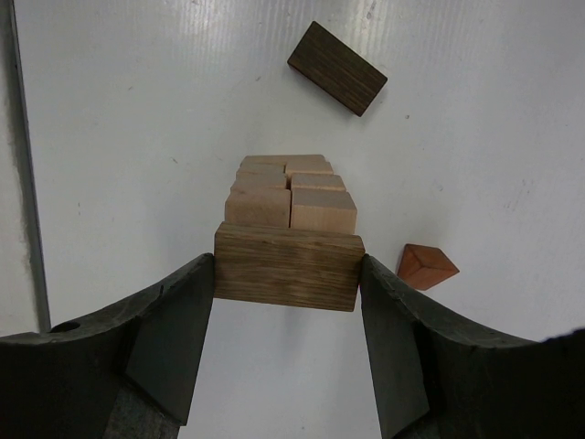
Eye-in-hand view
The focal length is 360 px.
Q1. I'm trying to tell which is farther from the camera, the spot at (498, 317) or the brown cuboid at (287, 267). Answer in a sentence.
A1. When the spot at (498, 317) and the brown cuboid at (287, 267) are compared by camera distance, the farther is the spot at (498, 317).

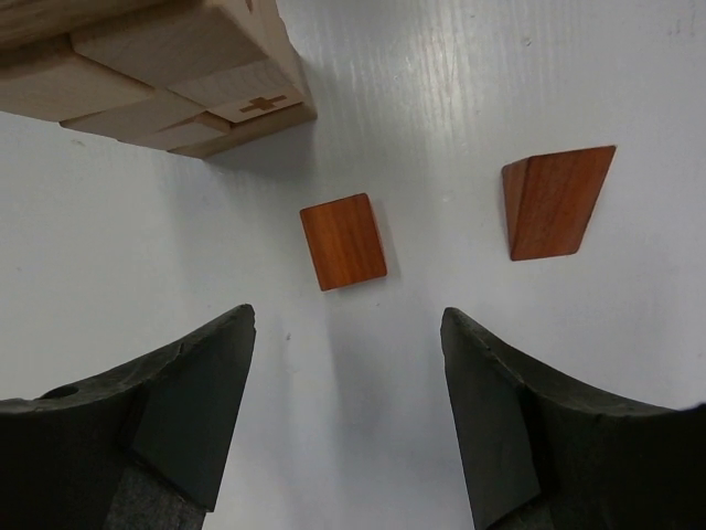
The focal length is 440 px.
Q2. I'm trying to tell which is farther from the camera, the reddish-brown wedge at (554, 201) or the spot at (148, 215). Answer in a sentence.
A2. When the reddish-brown wedge at (554, 201) and the spot at (148, 215) are compared by camera distance, the farther is the spot at (148, 215).

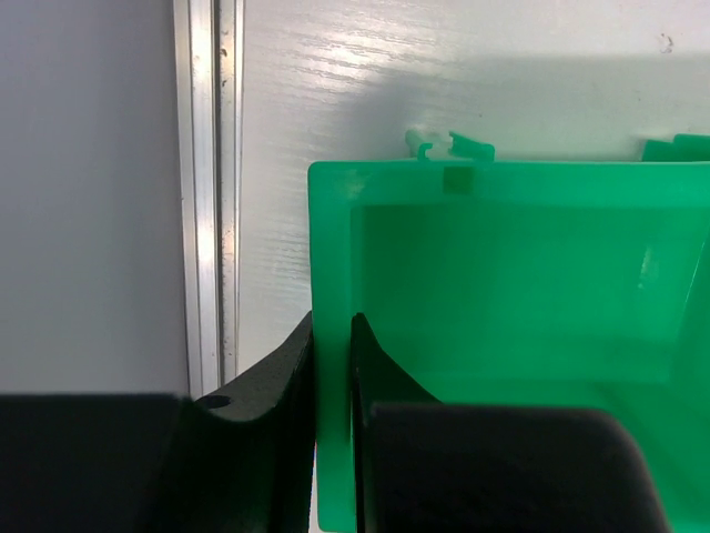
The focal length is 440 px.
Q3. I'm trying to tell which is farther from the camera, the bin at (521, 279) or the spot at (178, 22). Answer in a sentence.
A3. When the bin at (521, 279) and the spot at (178, 22) are compared by camera distance, the farther is the bin at (521, 279).

